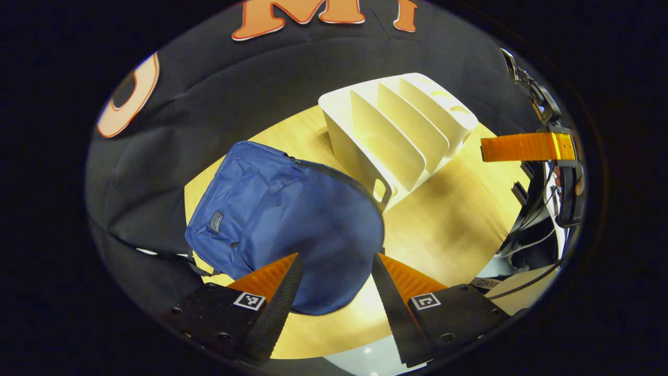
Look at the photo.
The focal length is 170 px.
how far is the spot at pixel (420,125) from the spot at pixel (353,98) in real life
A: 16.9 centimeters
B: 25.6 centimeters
A: 16.9 centimeters
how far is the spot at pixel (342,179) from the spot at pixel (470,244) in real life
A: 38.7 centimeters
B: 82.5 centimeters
A: 38.7 centimeters
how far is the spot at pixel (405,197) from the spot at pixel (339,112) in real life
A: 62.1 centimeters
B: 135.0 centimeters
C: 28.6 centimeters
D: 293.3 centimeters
C: 28.6 centimeters
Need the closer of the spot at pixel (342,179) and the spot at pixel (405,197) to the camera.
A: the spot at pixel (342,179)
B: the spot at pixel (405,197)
A: the spot at pixel (342,179)
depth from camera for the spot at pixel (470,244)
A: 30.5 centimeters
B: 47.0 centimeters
A: 30.5 centimeters
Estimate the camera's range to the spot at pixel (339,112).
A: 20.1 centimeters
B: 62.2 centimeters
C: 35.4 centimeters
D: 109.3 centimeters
C: 35.4 centimeters
